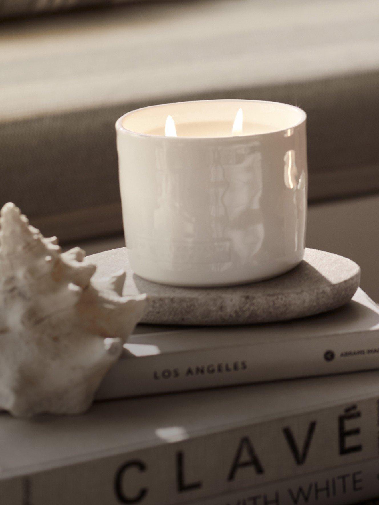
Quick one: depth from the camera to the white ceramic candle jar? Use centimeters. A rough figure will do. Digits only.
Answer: 53
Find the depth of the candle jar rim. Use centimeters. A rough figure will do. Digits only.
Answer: 53
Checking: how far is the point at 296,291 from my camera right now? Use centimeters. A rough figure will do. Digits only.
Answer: 55
